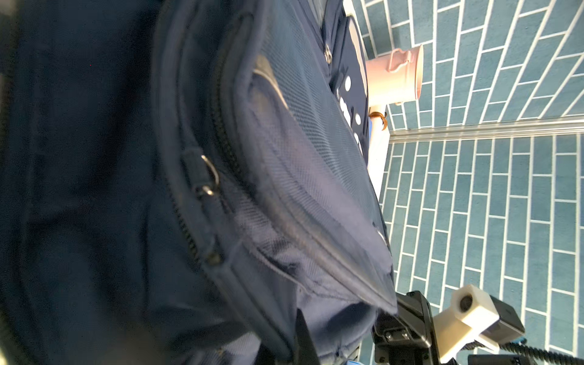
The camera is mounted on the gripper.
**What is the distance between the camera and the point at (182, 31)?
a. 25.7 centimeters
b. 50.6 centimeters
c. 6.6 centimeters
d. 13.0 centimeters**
c

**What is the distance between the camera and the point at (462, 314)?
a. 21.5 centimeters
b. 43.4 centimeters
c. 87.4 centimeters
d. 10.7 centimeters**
a

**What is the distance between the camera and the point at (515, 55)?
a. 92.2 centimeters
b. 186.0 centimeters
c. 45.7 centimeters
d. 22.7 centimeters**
c

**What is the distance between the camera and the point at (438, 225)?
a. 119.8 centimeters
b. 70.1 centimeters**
b

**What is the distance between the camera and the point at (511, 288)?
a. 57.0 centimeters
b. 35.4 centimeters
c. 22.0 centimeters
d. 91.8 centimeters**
a

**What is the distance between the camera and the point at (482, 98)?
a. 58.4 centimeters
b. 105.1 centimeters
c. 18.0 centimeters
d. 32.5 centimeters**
a

